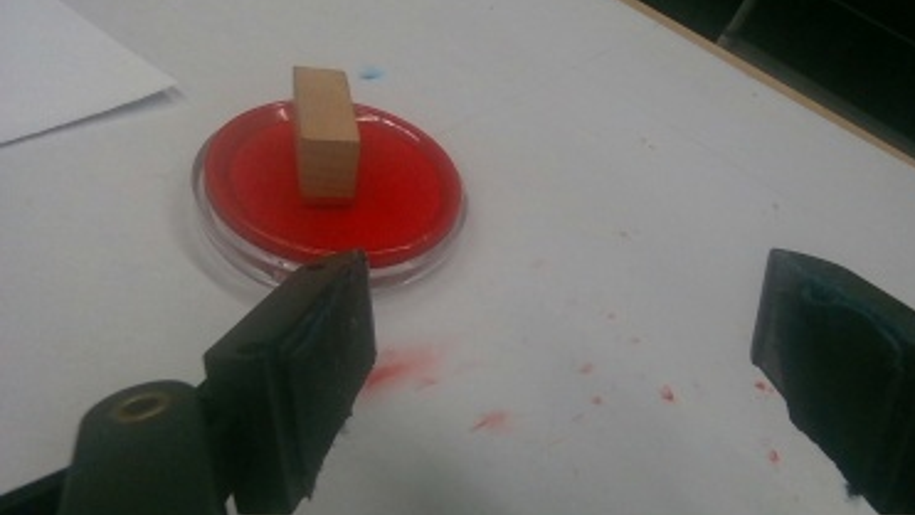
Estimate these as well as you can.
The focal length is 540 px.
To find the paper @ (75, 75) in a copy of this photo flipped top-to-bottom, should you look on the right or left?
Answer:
left
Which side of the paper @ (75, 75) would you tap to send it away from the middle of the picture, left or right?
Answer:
right
